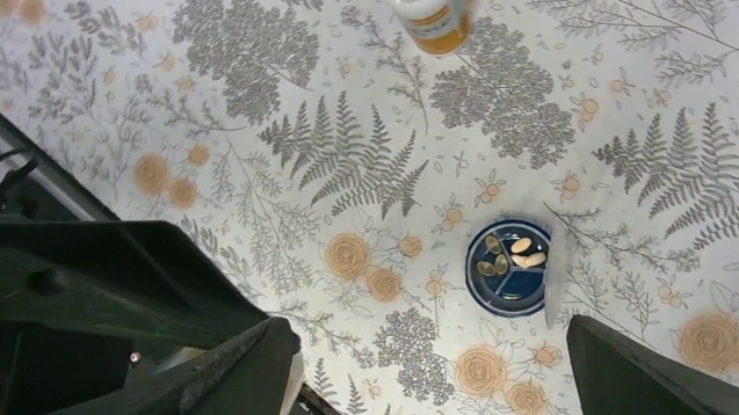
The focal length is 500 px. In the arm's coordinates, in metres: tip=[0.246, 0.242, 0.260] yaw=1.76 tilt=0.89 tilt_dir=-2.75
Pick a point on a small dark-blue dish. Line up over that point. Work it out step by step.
Small dark-blue dish: at (507, 293)
Going straight down, the gripper lands at: (511, 284)
Gap right in the image ≈ -0.002 m
Gap up in the image ≈ -0.007 m
Image right, in the arm's axes = (cos(yaw), sin(yaw)) = (cos(1.76), sin(1.76)) = (-0.188, 0.982)
Image up, in the arm's axes = (-sin(yaw), cos(yaw)) = (-0.982, -0.188)
Move = gap right * image right + gap up * image up = -0.002 * (-0.188, 0.982) + (-0.007) * (-0.982, -0.188) = (0.007, -0.001) m
New position = tip + move = (0.246, 0.242) + (0.007, -0.001) = (0.253, 0.241) m
Distance to move = sqrt(0.007^2 + (-0.001)^2) = 0.007 m
Lined up before moving (within 0.02 m)? 0.007 < 0.02, so yes
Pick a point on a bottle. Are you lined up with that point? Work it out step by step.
Bottle: at (428, 4)
Going straight down, the gripper lands at: (511, 284)
Gap right in the image ≈ -0.044 m
Gap up in the image ≈ 0.186 m
Image right, in the arm's axes = (cos(yaw), sin(yaw)) = (cos(1.76), sin(1.76)) = (-0.188, 0.982)
Image up, in the arm's axes = (-sin(yaw), cos(yaw)) = (-0.982, -0.188)
Move = gap right * image right + gap up * image up = -0.044 * (-0.188, 0.982) + 0.186 * (-0.982, -0.188) = (-0.174, -0.078) m
New position = tip + move = (0.246, 0.242) + (-0.174, -0.078) = (0.072, 0.164) m
Distance to move = sqrt((-0.174)^2 + (-0.078)^2) = 0.191 m
Lined up (within 0.02 m)? 0.191 >= 0.02, so no
